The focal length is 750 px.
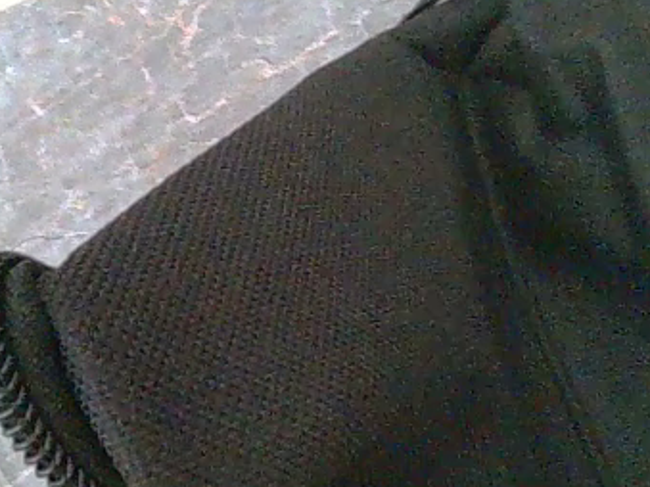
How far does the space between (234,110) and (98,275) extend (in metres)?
0.387

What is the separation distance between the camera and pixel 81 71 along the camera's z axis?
1.717 ft

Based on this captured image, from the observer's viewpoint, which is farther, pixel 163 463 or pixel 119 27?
pixel 119 27

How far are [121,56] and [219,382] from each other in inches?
18.43

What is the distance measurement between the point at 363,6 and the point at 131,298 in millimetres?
379

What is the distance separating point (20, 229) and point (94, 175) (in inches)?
2.95

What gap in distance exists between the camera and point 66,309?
0.241 ft

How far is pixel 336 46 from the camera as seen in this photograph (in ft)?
1.416

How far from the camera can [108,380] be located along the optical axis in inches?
2.86

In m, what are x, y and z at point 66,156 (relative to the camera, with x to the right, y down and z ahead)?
(-0.181, -0.061, 0.509)

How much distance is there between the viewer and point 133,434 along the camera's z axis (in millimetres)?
72

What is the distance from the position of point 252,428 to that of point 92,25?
19.92 inches

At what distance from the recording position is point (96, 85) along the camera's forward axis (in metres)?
0.513

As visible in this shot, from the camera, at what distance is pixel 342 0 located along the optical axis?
1.437ft

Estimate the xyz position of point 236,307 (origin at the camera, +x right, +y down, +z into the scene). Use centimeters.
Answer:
(-1.1, 0.8, 8.8)

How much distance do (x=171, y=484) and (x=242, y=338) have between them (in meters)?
0.020

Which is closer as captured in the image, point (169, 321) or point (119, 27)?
point (169, 321)

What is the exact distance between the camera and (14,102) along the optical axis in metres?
0.549

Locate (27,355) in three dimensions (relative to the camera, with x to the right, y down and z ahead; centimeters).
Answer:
(-3.0, 1.1, 7.2)

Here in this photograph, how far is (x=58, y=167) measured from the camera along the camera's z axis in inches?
20.12
